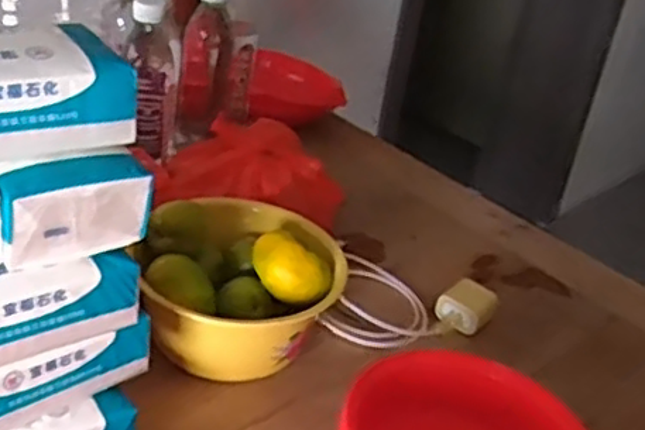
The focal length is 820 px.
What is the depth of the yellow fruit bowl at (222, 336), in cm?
70.3
